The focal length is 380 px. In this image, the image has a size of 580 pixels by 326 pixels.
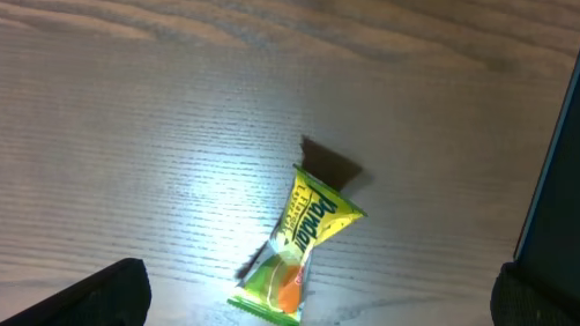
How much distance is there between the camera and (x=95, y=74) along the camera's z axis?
0.25m

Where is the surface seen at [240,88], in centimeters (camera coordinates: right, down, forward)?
(-3.2, -5.0, 25.1)

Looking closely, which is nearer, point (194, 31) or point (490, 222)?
point (194, 31)

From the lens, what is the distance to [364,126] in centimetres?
25.6

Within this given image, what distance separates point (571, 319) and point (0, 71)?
315 mm

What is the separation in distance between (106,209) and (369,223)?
19.1 cm

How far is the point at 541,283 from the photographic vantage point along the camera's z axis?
0.247ft

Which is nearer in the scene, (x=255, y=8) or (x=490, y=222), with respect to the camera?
(x=255, y=8)

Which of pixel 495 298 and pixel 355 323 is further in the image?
pixel 355 323

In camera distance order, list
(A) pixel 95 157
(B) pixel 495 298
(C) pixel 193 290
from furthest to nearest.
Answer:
(C) pixel 193 290
(A) pixel 95 157
(B) pixel 495 298

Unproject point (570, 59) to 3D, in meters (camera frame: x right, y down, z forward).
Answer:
(0.190, -0.070, 0.236)

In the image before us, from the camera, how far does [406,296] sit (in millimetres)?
298

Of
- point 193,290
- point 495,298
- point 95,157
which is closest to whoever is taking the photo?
point 495,298

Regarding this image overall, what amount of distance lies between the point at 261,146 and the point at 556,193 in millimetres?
205

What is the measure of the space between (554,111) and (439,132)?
0.269 feet

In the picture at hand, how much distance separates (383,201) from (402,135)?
5.1 cm

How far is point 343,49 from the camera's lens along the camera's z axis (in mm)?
240

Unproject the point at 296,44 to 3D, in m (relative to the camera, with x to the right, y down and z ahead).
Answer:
(0.004, -0.077, 0.241)

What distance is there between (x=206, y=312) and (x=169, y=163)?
0.412ft

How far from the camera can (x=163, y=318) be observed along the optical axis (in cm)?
31.0

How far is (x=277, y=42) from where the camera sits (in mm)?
241

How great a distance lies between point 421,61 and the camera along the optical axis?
0.790ft

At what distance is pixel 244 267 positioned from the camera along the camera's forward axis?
29.3 centimetres
